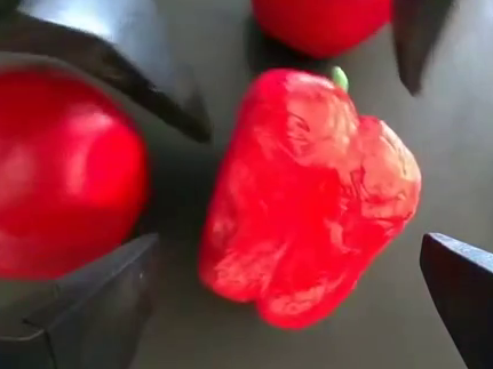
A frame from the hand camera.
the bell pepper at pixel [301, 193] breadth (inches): 2.5
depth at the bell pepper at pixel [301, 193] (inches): 3.8
